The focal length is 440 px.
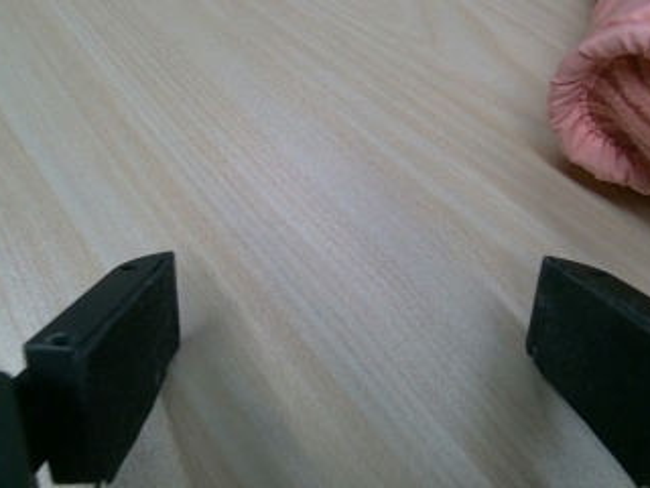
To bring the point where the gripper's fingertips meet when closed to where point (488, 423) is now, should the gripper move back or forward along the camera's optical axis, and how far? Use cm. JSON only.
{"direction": "back", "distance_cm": 1.7}

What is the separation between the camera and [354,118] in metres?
0.14

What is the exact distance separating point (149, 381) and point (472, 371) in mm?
69

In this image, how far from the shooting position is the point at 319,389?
0.319ft

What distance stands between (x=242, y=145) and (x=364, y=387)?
0.08 meters

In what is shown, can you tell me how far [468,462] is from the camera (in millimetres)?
91

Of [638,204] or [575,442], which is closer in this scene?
[575,442]

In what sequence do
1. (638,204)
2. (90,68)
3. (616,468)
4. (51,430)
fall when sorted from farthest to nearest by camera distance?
1. (90,68)
2. (638,204)
3. (616,468)
4. (51,430)

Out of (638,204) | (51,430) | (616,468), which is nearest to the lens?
(51,430)

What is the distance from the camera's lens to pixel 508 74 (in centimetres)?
14.8

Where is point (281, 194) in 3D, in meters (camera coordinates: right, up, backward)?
(-0.012, 0.014, -0.122)

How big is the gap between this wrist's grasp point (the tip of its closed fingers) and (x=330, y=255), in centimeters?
0.5

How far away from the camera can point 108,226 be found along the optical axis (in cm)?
11.5

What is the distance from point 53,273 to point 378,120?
100 mm

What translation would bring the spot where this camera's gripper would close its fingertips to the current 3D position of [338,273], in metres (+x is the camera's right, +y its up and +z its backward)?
(-0.002, -0.001, 0.002)

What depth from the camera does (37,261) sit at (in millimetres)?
110

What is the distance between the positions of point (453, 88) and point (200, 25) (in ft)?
0.30

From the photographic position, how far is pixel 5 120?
0.434 feet

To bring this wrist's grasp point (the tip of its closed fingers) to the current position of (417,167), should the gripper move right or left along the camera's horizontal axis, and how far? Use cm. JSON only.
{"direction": "right", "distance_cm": 2.1}

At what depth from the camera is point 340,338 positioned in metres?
0.10

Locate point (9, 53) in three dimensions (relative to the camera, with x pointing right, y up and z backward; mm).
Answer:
(-109, 65, -147)

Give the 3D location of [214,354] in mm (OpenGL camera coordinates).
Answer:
(-25, -25, -100)

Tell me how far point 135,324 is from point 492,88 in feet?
0.42

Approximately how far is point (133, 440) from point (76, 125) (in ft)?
0.34

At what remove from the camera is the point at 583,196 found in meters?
0.12

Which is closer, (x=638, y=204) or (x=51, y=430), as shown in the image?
(x=51, y=430)
